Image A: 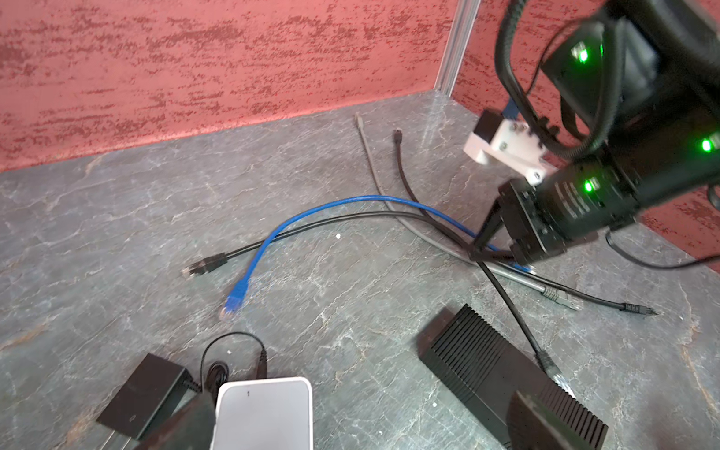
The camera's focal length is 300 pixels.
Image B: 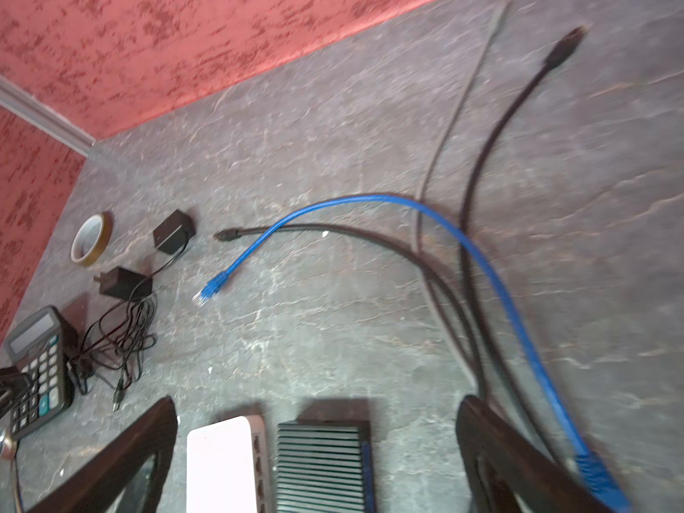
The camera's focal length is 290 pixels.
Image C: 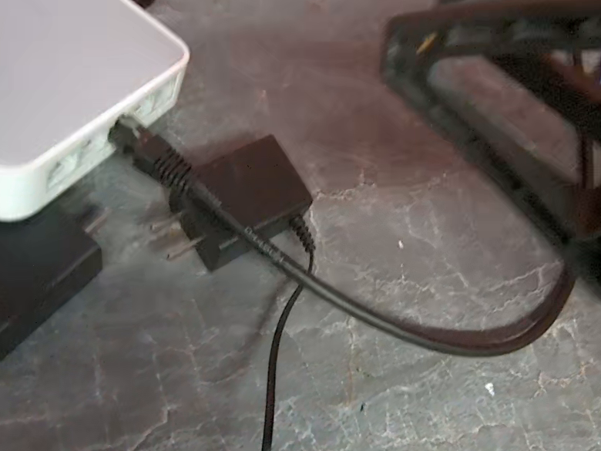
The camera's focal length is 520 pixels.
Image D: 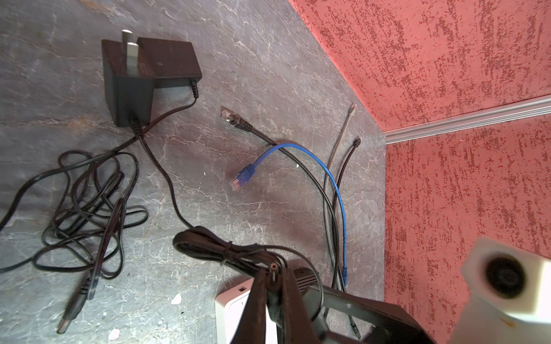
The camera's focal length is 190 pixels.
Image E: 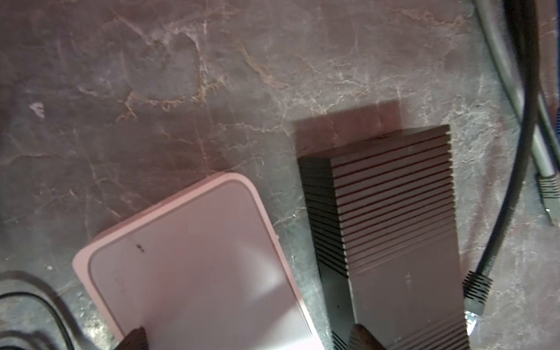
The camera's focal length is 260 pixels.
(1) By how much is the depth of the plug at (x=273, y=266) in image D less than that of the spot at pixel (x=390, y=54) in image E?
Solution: 2.4in.
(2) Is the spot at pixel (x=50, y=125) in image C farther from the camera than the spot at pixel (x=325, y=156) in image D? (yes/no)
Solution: No.
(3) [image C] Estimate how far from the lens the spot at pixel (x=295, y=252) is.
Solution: 9.6in.
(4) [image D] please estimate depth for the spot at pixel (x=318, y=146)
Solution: 15.7in.
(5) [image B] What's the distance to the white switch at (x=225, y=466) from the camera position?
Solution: 9.3in.
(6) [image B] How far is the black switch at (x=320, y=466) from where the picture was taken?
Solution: 8.1in.
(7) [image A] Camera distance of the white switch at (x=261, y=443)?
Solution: 8.0in.
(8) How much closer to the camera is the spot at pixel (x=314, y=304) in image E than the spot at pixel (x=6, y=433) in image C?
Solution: 1.4in.
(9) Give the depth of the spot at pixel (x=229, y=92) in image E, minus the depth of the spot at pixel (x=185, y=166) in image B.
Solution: -12.8in.
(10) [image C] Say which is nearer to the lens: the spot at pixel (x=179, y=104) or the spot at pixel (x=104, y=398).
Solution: The spot at pixel (x=104, y=398).
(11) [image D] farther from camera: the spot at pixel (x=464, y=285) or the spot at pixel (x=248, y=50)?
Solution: The spot at pixel (x=464, y=285).
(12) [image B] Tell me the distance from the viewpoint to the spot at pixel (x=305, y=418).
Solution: 9.7in.
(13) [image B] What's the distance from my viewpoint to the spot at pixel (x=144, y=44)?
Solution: 17.4in.
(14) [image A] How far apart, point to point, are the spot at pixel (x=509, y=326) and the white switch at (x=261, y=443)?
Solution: 10.4in.
